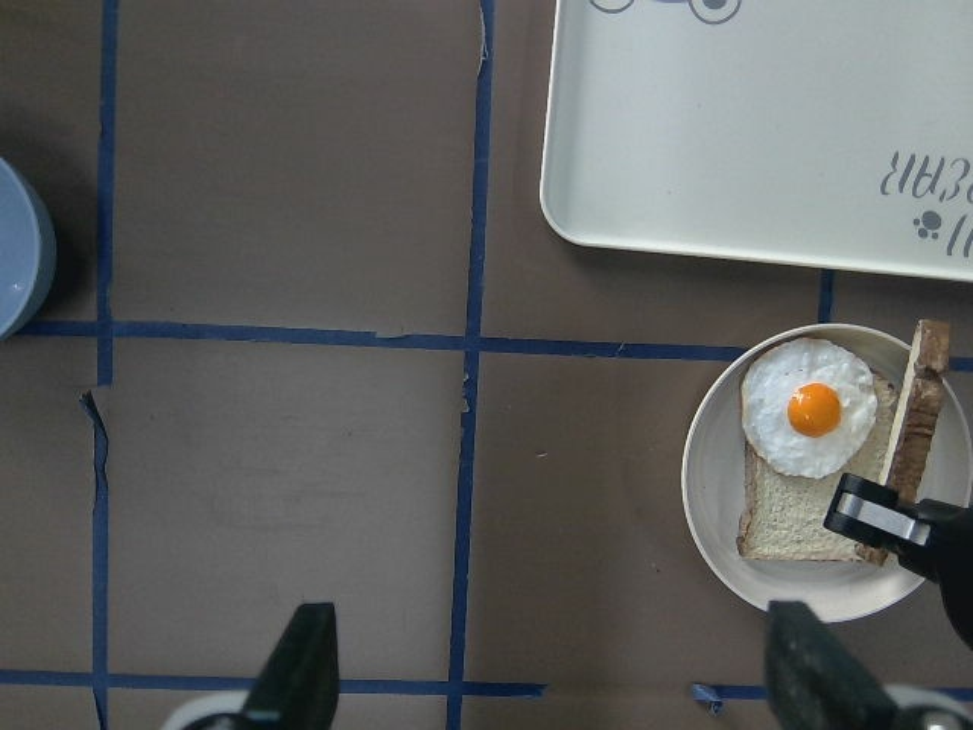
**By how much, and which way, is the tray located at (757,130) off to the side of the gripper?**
Right by 16.3 centimetres.

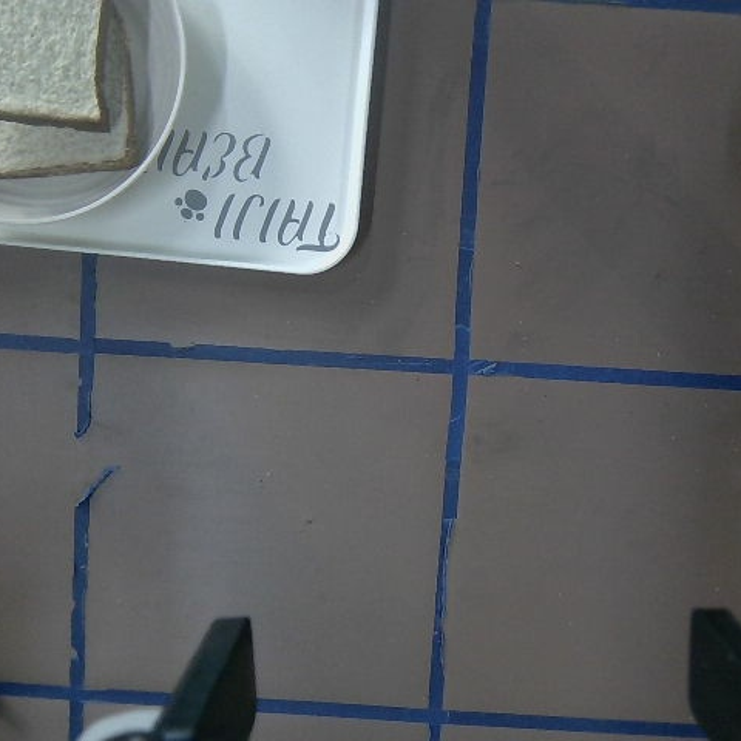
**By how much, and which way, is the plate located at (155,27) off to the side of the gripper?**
Left by 17.6 centimetres.

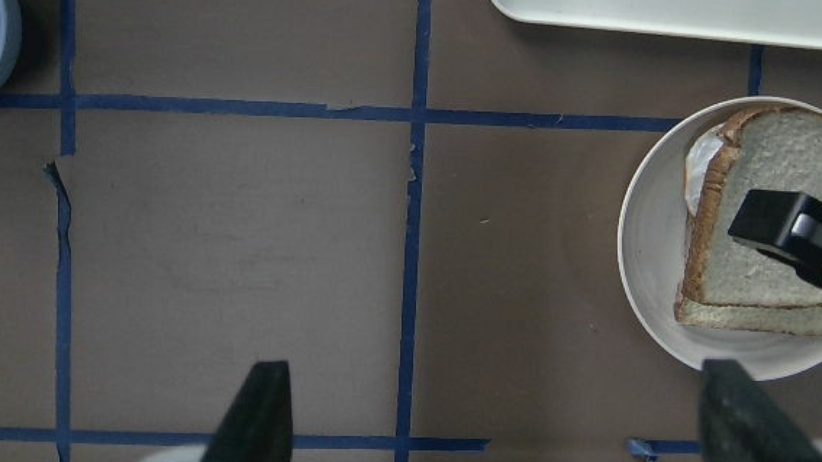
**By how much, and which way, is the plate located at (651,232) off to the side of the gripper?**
Right by 13.8 centimetres.

